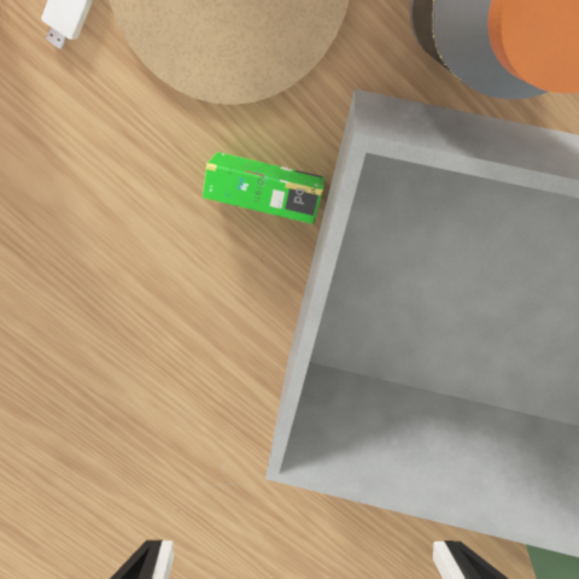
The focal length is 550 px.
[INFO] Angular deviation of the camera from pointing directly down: 28°
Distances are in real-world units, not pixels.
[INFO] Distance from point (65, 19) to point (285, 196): 12.2 cm
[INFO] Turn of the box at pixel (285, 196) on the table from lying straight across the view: 12°
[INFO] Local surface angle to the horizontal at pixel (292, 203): 0°
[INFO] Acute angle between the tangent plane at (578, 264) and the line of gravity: 90°
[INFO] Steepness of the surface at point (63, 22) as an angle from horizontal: 0°
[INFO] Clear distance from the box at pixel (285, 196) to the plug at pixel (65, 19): 7.9 cm
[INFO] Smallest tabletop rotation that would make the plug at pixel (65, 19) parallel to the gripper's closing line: 58°
